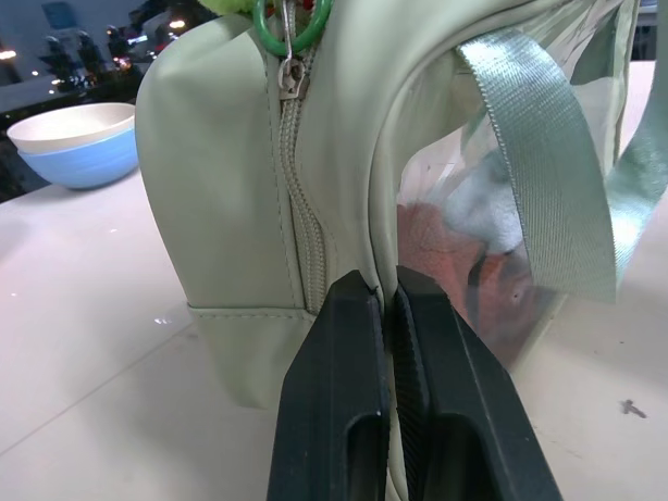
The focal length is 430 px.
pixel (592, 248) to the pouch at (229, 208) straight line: 0.097 m.
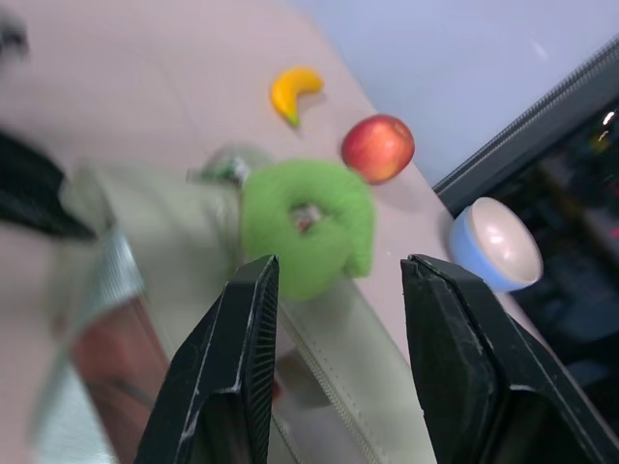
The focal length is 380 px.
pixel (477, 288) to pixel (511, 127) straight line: 0.742 m.
